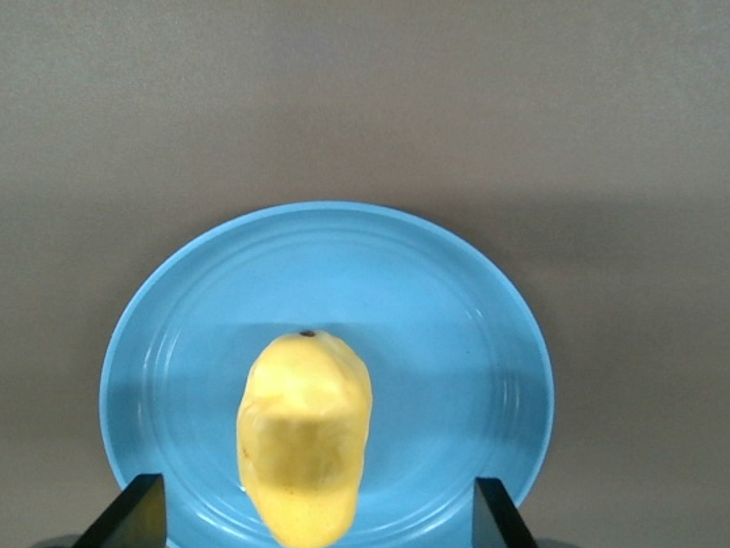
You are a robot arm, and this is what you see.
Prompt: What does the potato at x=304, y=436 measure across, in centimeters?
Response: 5 cm

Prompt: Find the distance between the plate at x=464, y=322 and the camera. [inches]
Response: 9 in

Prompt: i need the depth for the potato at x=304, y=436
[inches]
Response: 8 in

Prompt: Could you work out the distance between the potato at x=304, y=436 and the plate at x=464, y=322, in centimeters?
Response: 9 cm

